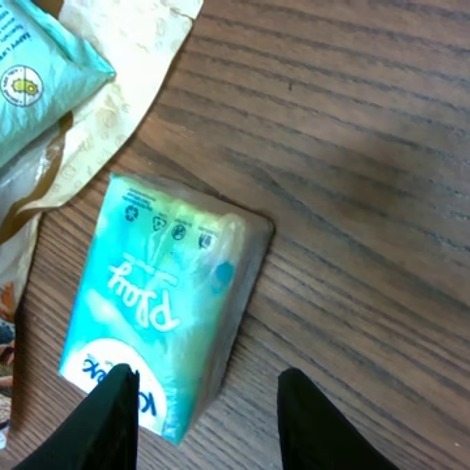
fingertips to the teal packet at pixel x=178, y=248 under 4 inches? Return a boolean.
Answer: true
